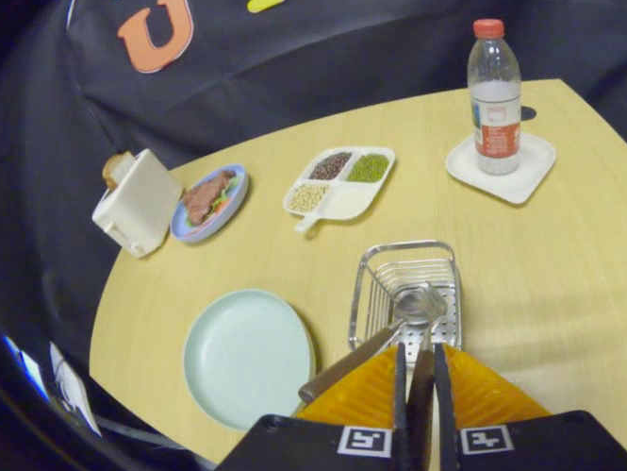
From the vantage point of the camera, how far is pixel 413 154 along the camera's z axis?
1.465 ft

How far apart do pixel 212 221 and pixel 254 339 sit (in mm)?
256

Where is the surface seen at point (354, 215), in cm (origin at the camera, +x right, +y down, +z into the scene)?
(5.4, -2.9, 39.3)

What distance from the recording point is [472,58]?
239mm

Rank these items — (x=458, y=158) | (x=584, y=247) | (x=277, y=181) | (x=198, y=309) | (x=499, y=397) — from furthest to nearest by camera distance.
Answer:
(x=277, y=181), (x=198, y=309), (x=458, y=158), (x=584, y=247), (x=499, y=397)

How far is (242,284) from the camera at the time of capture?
42.2 centimetres

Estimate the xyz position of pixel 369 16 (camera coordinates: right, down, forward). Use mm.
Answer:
(70, -601, 547)

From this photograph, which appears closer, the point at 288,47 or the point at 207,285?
the point at 207,285

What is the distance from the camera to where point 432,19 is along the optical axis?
0.511 metres

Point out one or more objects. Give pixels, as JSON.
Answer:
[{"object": "spoon", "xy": [421, 385]}, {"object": "wire cutlery holder", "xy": [450, 324]}]

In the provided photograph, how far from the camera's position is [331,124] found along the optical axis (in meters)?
0.636

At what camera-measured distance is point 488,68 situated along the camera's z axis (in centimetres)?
23.1

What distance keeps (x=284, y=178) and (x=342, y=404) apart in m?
0.500

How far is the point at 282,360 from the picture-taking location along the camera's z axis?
30.7 centimetres

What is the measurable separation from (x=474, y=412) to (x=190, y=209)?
0.599 meters

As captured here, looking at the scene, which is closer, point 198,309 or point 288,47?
point 198,309

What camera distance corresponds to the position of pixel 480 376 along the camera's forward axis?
9.3 centimetres

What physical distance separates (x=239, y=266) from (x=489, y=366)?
361mm
